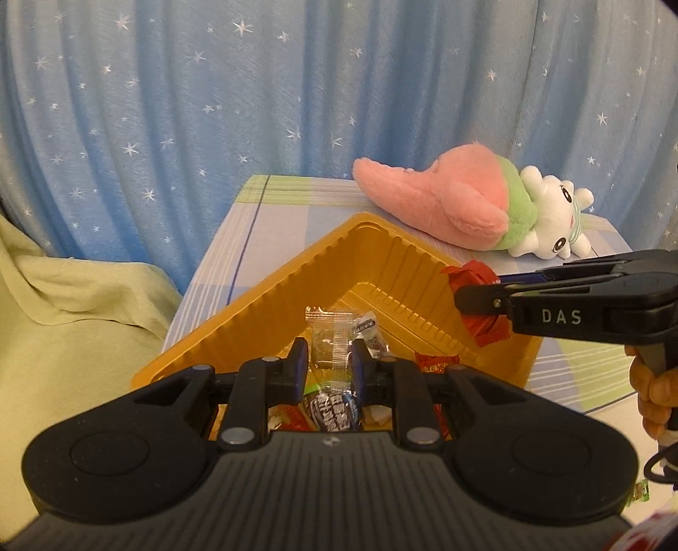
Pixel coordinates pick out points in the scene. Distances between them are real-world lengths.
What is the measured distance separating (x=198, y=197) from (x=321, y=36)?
0.41 meters

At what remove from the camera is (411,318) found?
1.009 feet

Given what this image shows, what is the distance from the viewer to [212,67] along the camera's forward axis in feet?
1.43

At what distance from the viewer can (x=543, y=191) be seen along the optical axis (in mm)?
347

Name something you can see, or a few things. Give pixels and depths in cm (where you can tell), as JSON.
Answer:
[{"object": "clear-wrapped candy", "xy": [329, 335]}, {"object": "blue star curtain", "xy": [297, 85], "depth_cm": 45.6}, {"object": "red candy", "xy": [484, 328], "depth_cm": 18.6}, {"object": "pale green cloth", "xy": [64, 297], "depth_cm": 60.7}, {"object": "golden ribbed tray", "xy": [297, 271], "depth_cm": 26.3}]

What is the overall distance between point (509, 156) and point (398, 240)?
40.4 cm

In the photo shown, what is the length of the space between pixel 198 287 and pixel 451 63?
21.87 inches

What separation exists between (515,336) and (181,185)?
2.123 ft

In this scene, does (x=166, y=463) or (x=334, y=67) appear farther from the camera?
(x=334, y=67)

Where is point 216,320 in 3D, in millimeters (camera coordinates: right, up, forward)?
(-86, -38, 222)

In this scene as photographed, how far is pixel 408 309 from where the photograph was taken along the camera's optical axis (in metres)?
0.31

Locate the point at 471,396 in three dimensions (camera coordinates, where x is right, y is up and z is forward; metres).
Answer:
(0.037, -0.034, 0.074)

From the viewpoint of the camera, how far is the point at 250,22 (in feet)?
1.25

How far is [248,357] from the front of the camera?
249mm

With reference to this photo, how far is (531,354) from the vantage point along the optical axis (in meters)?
0.21

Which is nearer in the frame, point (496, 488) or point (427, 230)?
point (496, 488)

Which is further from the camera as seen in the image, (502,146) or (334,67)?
(502,146)

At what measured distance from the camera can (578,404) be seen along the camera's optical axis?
234 millimetres
